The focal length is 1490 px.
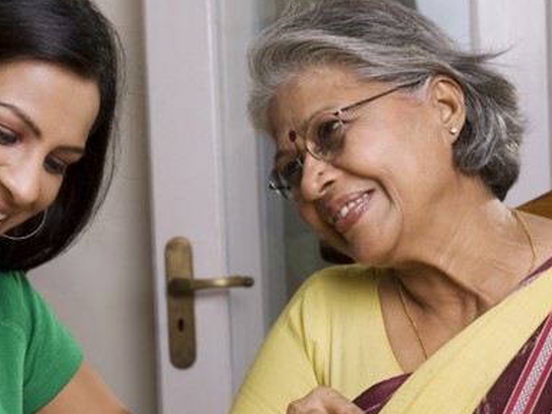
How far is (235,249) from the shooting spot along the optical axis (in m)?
3.17

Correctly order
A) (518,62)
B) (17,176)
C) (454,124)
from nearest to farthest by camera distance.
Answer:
1. (17,176)
2. (454,124)
3. (518,62)

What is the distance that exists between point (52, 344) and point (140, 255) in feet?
4.86

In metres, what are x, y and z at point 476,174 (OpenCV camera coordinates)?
(0.27, -0.04, 2.01)

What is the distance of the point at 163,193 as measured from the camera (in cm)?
316

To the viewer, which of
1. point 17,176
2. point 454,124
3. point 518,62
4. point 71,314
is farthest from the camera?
point 71,314

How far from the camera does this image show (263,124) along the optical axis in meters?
2.01

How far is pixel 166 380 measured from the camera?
3151mm

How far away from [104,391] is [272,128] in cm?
42

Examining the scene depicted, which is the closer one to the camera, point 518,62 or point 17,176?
point 17,176

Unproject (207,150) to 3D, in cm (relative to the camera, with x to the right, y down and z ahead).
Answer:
(-14, -12, 312)

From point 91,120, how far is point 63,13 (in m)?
0.13

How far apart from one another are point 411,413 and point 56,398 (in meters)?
0.46

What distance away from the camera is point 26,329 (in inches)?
75.4

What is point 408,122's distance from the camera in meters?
1.92

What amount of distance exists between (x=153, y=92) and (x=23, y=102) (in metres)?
1.51

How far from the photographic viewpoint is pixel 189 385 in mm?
3132

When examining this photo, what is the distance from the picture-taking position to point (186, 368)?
314cm

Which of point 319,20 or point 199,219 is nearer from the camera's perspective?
point 319,20

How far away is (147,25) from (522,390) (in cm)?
158

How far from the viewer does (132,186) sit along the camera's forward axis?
3.39m

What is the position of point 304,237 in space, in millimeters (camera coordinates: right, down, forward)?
(60, 66, 3200)

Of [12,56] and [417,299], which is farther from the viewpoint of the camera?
[417,299]
